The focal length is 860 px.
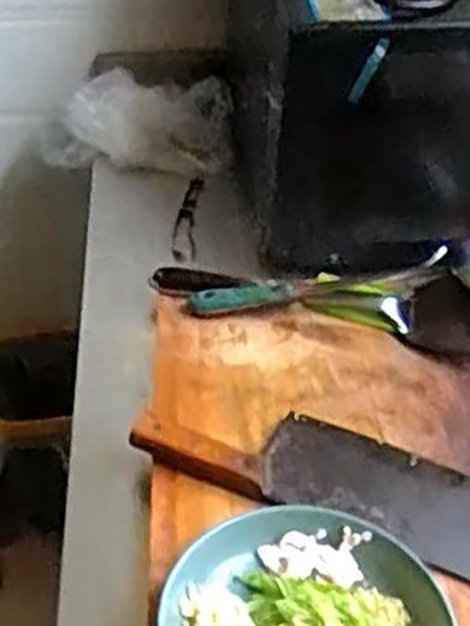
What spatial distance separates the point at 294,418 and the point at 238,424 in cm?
4.8

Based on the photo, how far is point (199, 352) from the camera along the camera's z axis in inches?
31.74

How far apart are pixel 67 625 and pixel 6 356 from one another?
912 mm

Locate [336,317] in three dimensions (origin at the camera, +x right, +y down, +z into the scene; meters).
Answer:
(0.098, 0.006, 0.844)

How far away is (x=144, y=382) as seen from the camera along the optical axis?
776mm

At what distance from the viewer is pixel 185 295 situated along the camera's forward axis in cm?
85.2

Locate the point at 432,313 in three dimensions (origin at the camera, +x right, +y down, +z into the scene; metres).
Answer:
(0.189, 0.001, 0.845)

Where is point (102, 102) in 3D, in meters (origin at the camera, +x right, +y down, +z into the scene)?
(-0.164, -0.257, 1.058)

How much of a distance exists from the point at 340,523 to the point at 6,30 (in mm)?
836

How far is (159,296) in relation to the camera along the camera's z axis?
0.859 m

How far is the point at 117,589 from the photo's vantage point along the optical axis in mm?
624

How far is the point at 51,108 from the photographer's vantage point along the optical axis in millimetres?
1244

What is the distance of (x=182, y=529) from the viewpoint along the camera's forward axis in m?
0.645

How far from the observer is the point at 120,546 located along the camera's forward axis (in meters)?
0.650

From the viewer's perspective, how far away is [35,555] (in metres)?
1.418
